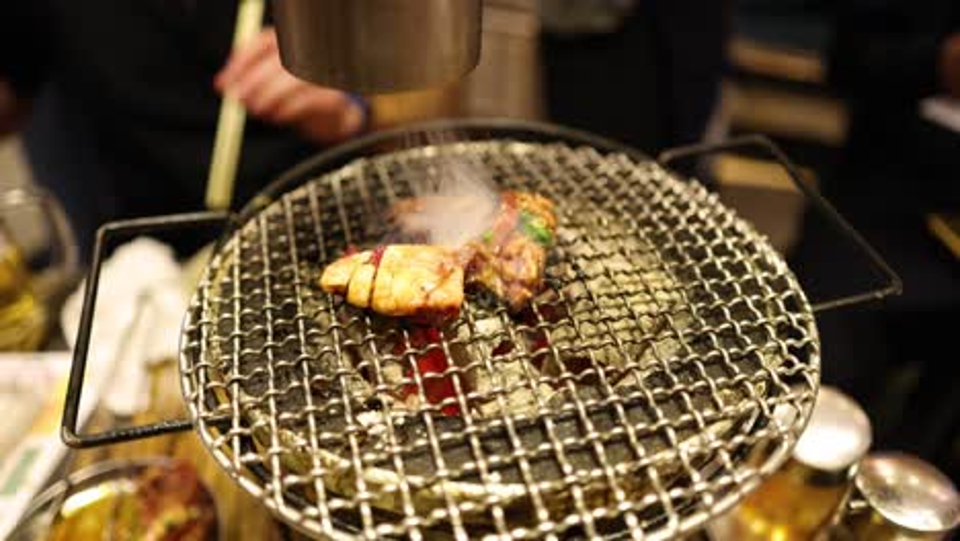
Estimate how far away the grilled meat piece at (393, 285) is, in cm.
39.0
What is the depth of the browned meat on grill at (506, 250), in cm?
41.8
